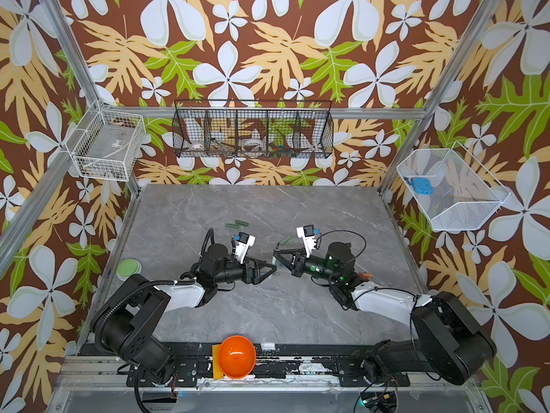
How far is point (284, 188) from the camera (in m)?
1.243
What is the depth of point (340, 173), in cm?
119.9
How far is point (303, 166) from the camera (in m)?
1.176
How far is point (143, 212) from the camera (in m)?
1.149
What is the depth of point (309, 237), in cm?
74.8
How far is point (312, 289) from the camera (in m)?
0.923
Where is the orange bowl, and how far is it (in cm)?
(237, 357), 77.7 cm
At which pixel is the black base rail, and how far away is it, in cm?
(335, 364), 76.7 cm
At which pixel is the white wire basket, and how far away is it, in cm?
(106, 145), 87.1 cm
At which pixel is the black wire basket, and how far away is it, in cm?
(208, 130), 98.7 cm
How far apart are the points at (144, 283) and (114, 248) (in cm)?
66.1
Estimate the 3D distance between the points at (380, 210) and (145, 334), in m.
1.072
